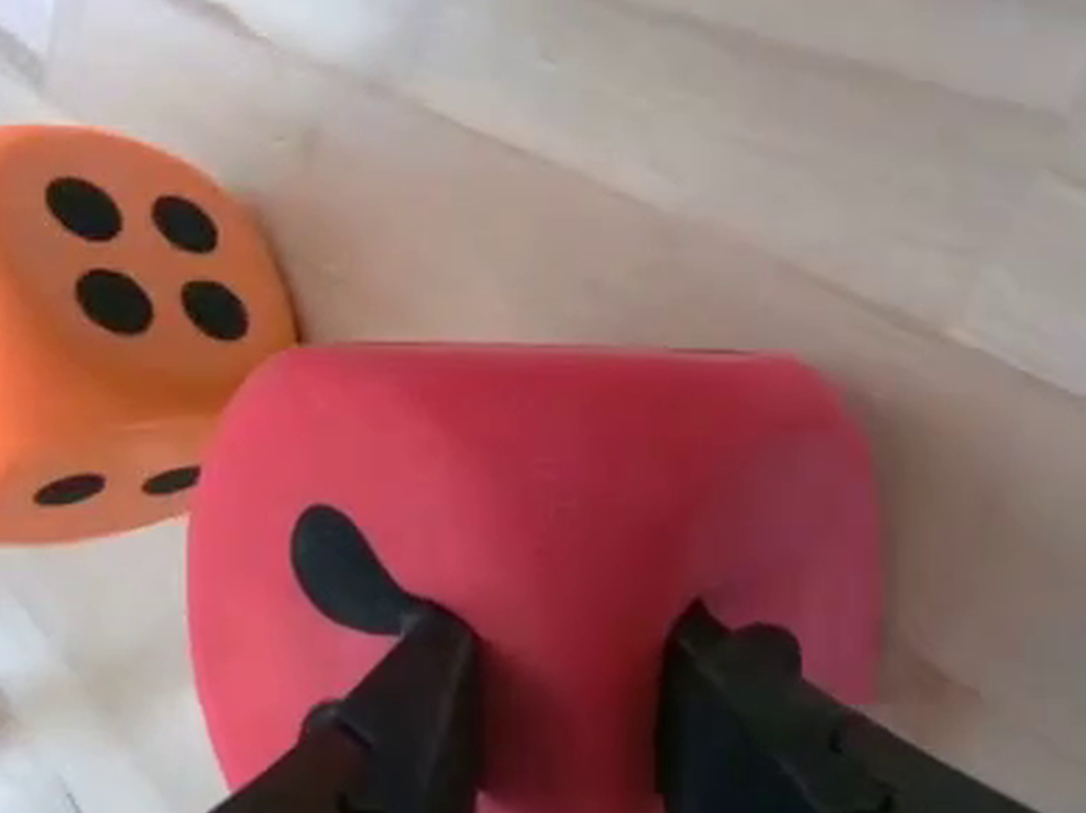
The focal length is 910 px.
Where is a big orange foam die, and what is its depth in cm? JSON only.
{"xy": [79, 310], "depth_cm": 18.5}
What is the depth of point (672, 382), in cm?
11.1
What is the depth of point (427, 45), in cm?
20.1
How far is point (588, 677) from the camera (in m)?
0.091
